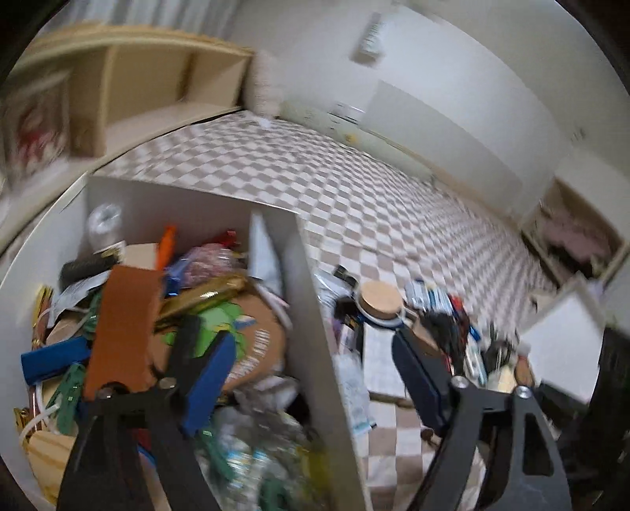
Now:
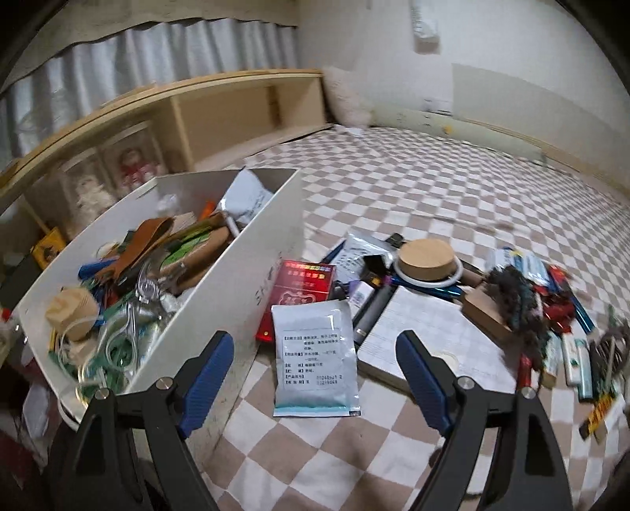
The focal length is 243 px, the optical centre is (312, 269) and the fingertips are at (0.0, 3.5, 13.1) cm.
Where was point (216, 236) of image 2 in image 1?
[264, 316]
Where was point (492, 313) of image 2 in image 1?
[430, 342]
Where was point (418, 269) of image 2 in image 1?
[380, 312]
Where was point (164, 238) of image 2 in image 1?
[160, 307]
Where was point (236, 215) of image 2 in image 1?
[266, 280]
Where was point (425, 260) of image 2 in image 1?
[384, 304]
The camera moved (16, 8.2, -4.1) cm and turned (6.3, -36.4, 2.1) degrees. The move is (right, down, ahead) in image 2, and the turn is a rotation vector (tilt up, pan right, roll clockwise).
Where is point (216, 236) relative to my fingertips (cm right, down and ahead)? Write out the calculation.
Same point in image 1: (264, 316)
Lens distortion: small
Corrected for the turn = (264, 316) rotated by (-6.3, 36.4, -2.1) degrees = (430, 350)
Disparity in x = 430 - 216 = 214 px
Pixels from centre = 430 - 312 = 118 px
Depth = (focal length * move right - pixels from centre * move ahead) / disparity = (243 * 16 - 118 * (-4.1)) / 214 = (3888 - (-483.8)) / 214 = 4371.8 / 214 = 20.4 cm
Right of the camera ≈ -8.6 cm
Down from the camera ≈ -3.0 cm
From the fingertips = (right, down, depth) - fingertips = (-8.6, -3.0, 20.4) - (0.0, 3.5, 13.1) = (-8.6, -6.5, 7.3) cm
Between the fingers? no
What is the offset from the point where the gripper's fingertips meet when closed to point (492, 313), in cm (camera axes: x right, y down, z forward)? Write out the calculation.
Same point in image 1: (430, 342)
Lens distortion: noticeable, but triangulation still works here
Corrected for the turn = (430, 342) rotated by (-6.3, 36.4, -2.1) degrees = (812, 450)
Disparity in x = 812 - 492 = 320 px
Pixels from centre = 812 - 312 = 500 px
Depth = (focal length * move right - pixels from centre * move ahead) / disparity = (243 * 16 - 500 * (-4.1)) / 320 = (3888 - (-2050)) / 320 = 5938 / 320 = 18.6 cm
Right of the camera ≈ 17.6 cm
Down from the camera ≈ 4.3 cm
From the fingertips = (right, down, depth) - fingertips = (17.6, 4.3, 18.6) - (0.0, 3.5, 13.1) = (17.6, 0.8, 5.5) cm
Between the fingers? no
